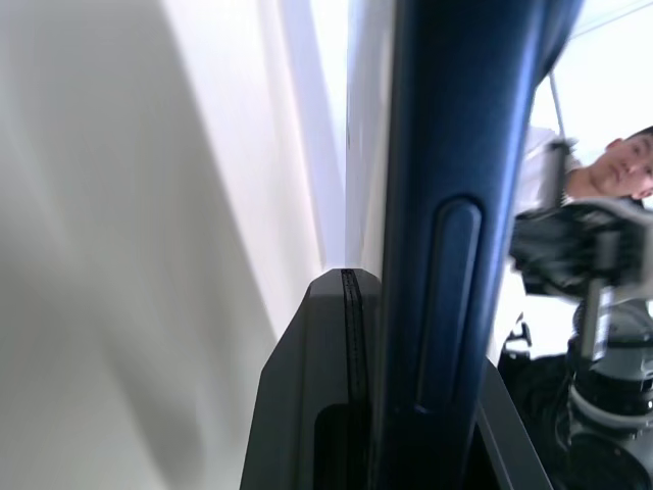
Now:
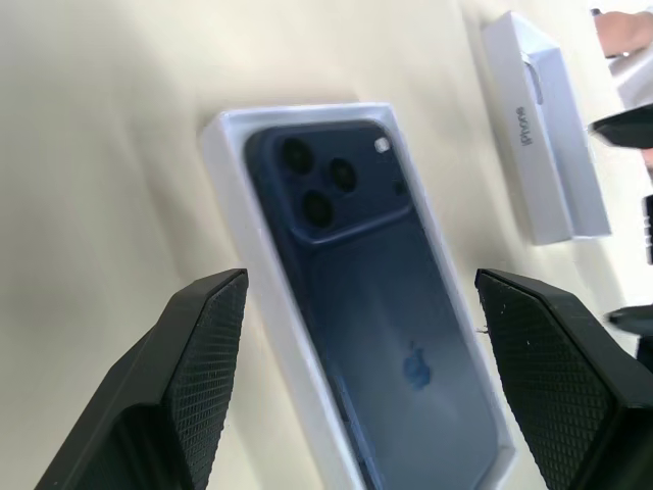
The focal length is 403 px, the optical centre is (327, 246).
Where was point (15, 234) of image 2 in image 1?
[165, 55]
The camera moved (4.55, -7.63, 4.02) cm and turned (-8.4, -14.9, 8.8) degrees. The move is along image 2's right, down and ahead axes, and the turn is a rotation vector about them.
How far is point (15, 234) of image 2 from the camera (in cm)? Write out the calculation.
Match in image 1: (165, 55)
Lens distortion: small
With the camera's turn undone = (165, 55) rotated by (8.4, 14.9, -8.8) degrees = (239, 16)
Shift in x = 239 - 15 = 224 px
Pixels from centre = 239 - 327 = -88 px
Depth = (focal length * move right - pixels from centre * move ahead) / shift = (403 * 4.55 - (-88) * 4.02) / 224 = (1833.65 - (-353.76)) / 224 = 2187.41 / 224 = 9.8 cm
